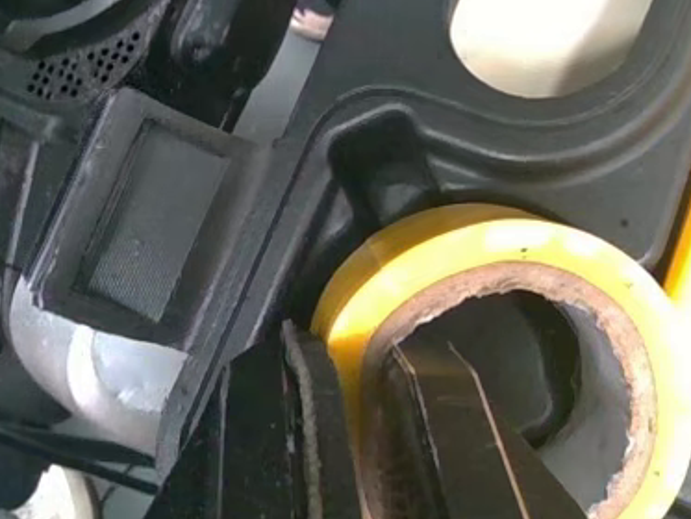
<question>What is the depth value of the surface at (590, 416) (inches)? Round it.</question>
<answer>4</answer>
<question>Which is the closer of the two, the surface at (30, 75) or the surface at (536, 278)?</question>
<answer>surface at (536, 278)</answer>
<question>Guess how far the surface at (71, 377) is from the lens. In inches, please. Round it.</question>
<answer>9</answer>
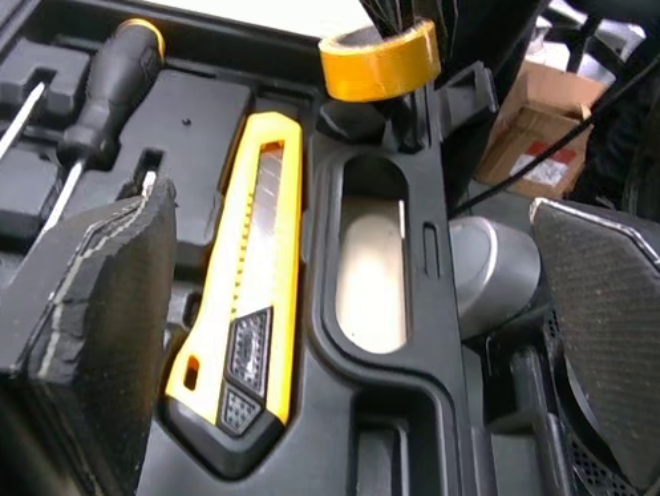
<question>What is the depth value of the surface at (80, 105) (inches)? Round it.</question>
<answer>8</answer>
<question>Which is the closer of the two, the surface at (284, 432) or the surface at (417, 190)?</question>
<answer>surface at (284, 432)</answer>
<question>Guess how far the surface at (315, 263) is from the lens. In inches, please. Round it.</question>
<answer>7</answer>
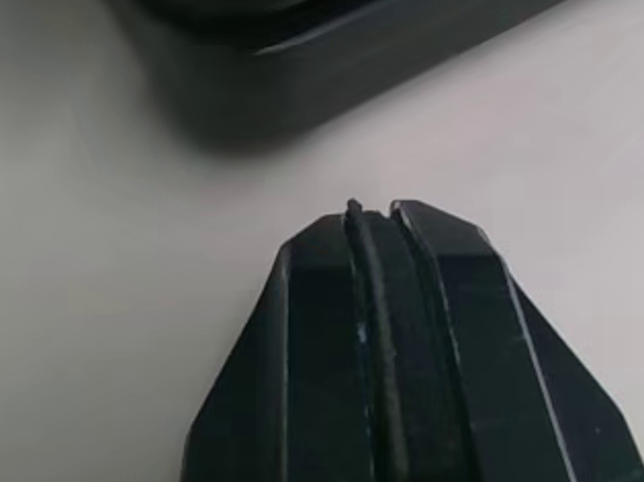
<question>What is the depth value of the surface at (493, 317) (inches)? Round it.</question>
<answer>3</answer>
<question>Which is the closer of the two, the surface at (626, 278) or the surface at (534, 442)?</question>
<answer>surface at (534, 442)</answer>
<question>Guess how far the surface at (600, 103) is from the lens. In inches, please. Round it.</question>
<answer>5</answer>
